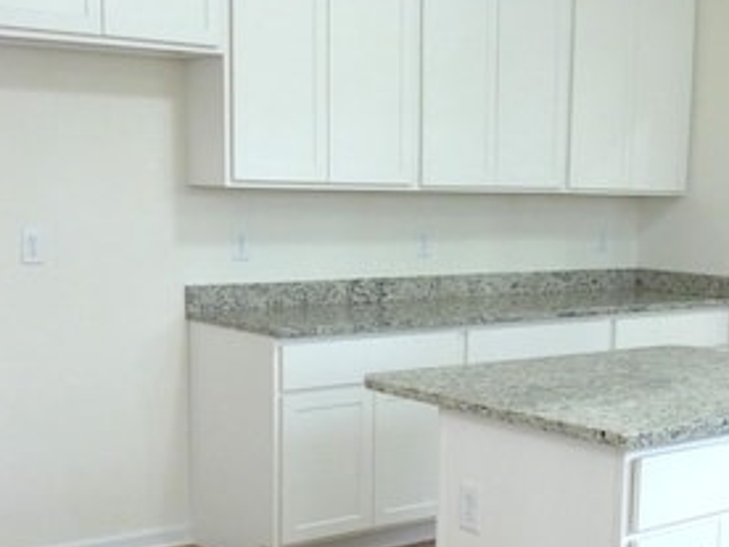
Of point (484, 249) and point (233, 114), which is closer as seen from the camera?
point (233, 114)

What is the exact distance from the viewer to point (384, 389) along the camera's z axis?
3.09 meters

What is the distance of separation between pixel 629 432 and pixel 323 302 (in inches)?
103

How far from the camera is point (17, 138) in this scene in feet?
14.3

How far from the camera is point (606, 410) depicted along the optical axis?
8.92ft

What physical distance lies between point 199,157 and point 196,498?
1.24 m

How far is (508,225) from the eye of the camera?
18.5 ft

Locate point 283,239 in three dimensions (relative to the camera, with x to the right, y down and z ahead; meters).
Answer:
(-0.30, -0.13, 4.97)

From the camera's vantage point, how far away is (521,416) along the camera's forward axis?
2.72 meters

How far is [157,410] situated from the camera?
471cm

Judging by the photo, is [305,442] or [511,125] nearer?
[305,442]

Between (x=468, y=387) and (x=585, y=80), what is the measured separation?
270cm

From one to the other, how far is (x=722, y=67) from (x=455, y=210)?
4.60 feet

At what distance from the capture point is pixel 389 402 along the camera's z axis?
459 cm

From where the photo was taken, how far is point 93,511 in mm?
4586

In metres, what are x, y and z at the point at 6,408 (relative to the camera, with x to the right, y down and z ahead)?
(-1.18, 0.45, 4.39)

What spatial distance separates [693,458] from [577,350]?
7.91 feet

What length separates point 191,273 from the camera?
4756 millimetres

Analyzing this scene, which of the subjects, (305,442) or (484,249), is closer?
(305,442)

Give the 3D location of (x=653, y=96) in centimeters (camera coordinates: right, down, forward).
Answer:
(128, -78, 567)

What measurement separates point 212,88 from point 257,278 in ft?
2.50
